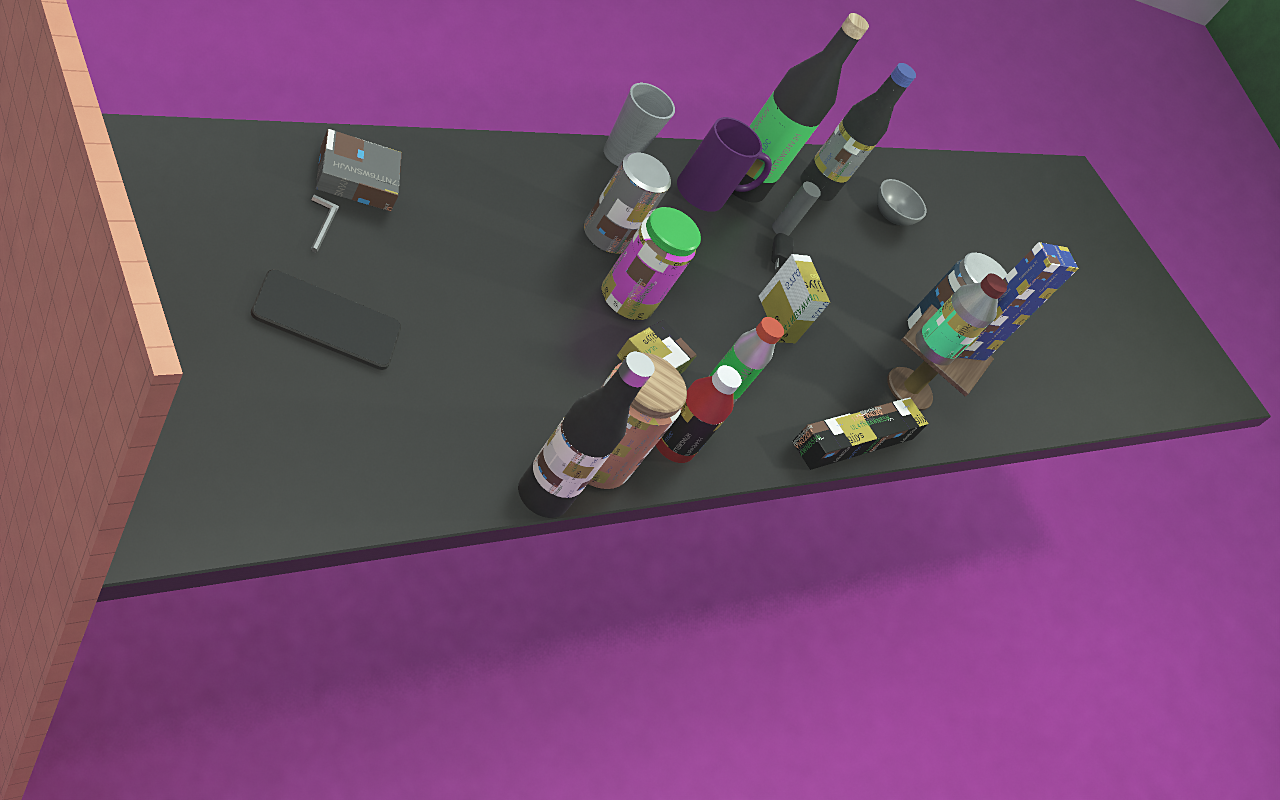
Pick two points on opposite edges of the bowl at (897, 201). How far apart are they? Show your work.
Physical size ≈ 7.9 cm
Endpoints: (881, 185), (917, 221)
Size in the image = √((917 - 881)² + (221 - 185)²) = 51 px
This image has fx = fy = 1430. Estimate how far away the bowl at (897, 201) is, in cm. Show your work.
Distance = focal length × physical size / size in the image = 1430 × 7.9 / 51 = 221.5 cm
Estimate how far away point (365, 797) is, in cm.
204.8
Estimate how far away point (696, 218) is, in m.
1.931
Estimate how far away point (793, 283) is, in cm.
182.7
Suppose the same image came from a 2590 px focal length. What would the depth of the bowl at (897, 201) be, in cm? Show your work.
Distance = focal length × physical size / size in the image = 2590 × 7.9 / 51 = 401.2 cm
